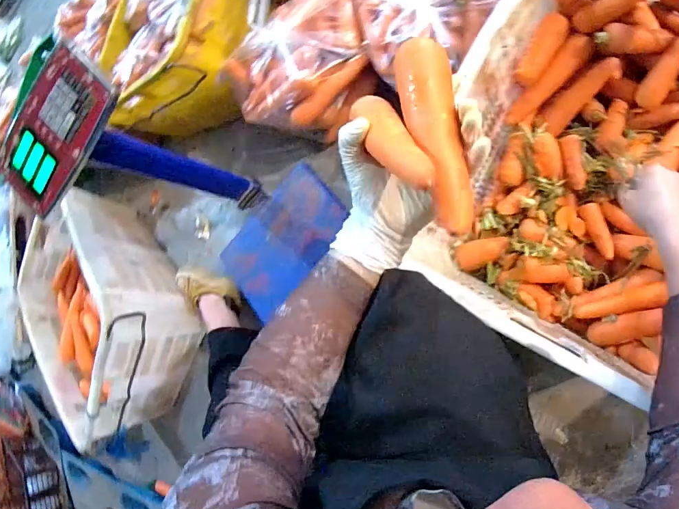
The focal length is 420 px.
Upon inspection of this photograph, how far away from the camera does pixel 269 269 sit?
0.887 meters

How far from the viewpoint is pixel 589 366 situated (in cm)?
38.3

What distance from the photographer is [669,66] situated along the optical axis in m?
0.457

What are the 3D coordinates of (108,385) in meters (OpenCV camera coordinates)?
(-0.558, 0.290, 0.849)

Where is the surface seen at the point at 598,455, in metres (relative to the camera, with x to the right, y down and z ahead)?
(0.475, 0.385, 0.618)

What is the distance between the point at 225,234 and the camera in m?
1.090

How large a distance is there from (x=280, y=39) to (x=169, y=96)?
0.946ft

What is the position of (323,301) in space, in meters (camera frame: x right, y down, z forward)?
(-0.014, 0.041, 0.370)

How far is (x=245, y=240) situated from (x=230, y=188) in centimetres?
11.9

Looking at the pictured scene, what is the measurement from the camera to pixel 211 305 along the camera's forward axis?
3.052 feet

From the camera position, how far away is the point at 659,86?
0.477m

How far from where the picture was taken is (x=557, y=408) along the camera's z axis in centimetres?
66.4

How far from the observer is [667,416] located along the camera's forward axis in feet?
0.968

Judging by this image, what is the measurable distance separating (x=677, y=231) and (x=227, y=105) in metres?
1.083

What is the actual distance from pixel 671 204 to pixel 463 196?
9.32 inches

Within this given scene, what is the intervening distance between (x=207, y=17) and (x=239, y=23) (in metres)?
0.100

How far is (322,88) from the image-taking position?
769 mm
